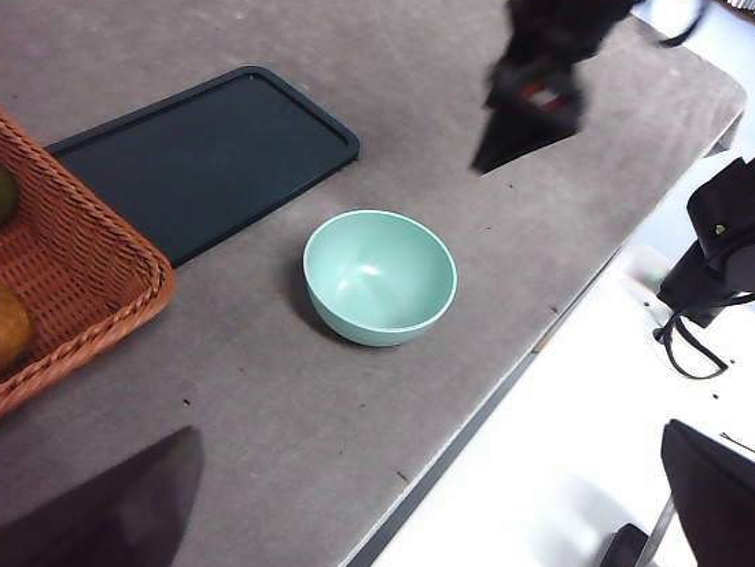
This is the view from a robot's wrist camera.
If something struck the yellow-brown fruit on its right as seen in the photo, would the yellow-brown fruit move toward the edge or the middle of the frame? the edge
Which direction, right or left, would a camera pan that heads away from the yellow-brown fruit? right
